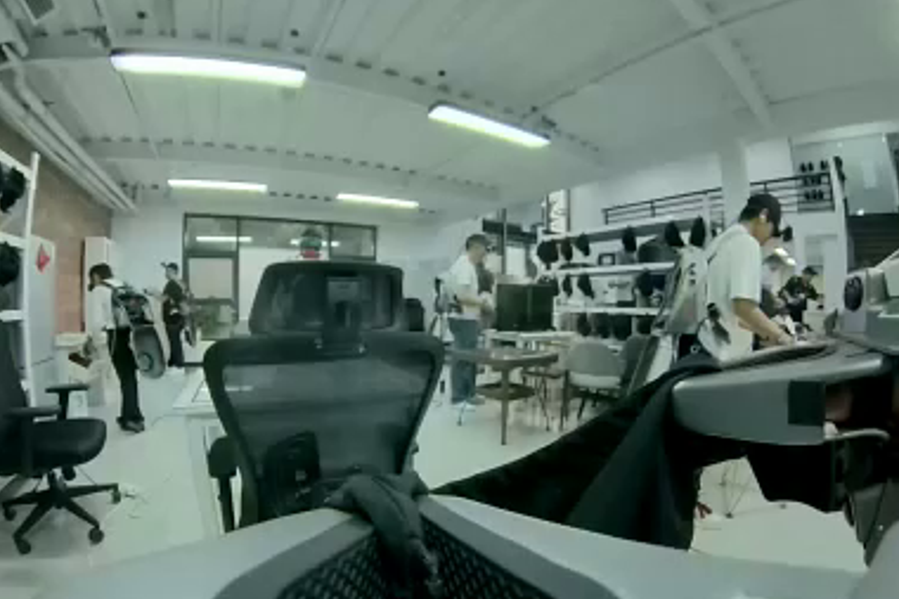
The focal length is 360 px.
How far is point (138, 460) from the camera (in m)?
2.04
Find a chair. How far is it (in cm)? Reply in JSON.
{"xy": [320, 415], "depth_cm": 77.5}
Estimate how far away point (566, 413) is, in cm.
306.1
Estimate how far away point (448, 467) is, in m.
2.30
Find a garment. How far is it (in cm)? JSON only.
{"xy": [632, 467], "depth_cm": 15.8}
